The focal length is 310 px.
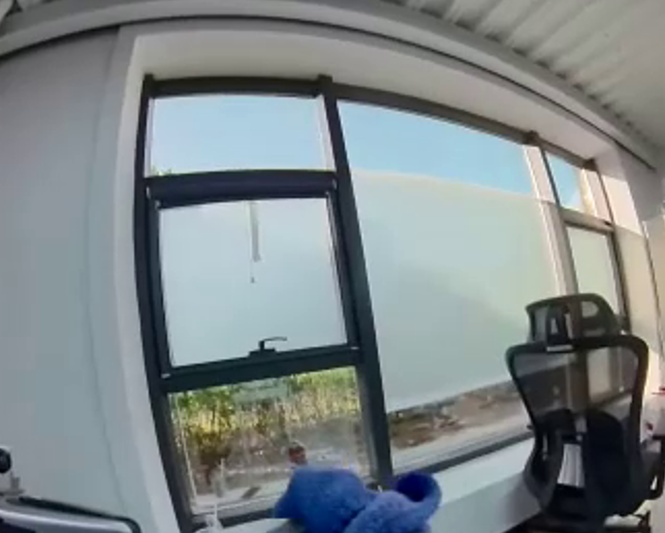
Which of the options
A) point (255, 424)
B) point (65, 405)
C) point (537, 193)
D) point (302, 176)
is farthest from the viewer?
point (537, 193)

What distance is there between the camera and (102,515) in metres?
0.12

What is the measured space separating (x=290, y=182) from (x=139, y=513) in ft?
4.80

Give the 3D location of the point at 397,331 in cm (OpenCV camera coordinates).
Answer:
(32.2, 31.0, 149.6)

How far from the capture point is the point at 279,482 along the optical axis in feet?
3.74

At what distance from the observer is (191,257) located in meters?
1.32

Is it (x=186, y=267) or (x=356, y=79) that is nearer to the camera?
(x=186, y=267)

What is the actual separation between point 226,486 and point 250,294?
33.87 inches

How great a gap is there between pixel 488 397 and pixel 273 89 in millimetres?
2080

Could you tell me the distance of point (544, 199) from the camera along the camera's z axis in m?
2.18

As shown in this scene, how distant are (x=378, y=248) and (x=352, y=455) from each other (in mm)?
1031

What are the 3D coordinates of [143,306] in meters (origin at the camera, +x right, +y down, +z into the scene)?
(-0.744, 0.122, 1.128)

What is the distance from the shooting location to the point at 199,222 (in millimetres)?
1374

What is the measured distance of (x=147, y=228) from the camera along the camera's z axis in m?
1.25

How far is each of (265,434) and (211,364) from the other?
39.3cm

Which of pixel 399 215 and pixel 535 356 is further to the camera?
pixel 399 215

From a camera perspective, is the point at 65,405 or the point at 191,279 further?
the point at 191,279

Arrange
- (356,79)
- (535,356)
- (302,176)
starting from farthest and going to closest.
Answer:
(356,79)
(302,176)
(535,356)

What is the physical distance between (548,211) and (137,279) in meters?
2.61

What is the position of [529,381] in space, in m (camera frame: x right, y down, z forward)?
(0.760, 0.392, 1.011)

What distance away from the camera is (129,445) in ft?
2.47

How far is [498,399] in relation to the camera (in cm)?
159.3

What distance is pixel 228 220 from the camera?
1418 millimetres
